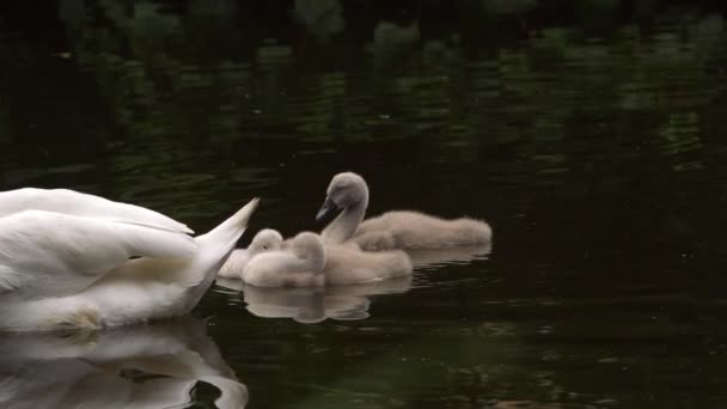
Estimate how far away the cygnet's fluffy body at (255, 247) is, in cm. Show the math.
Edge pixels: (219, 277), (278, 231)
True span ≈ 39.6 cm
Apparent span = sqrt((278 - 219)^2 + (277 - 231)^2) = 75 px
Focal length ≈ 3360 px
Distance = focal length * true span / apparent span = 3360 * 39.6 / 75 = 1774.1 cm
